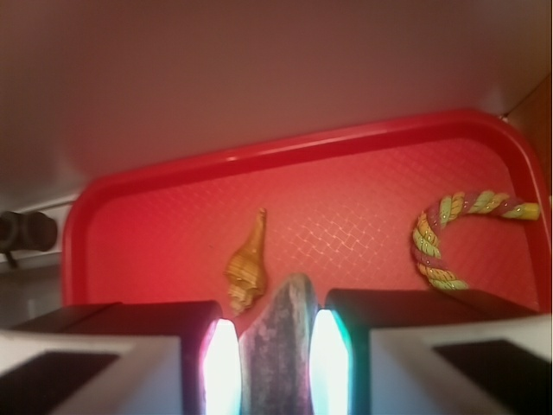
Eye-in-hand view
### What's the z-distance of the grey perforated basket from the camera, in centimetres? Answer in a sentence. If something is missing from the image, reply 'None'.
None

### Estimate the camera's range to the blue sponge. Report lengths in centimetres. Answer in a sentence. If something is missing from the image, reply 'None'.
None

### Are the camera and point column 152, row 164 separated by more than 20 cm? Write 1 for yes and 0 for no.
1

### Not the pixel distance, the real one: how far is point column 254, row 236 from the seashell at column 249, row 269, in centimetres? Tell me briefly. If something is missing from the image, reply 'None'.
3.0 cm or so.

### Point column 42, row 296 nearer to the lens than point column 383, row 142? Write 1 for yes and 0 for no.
0

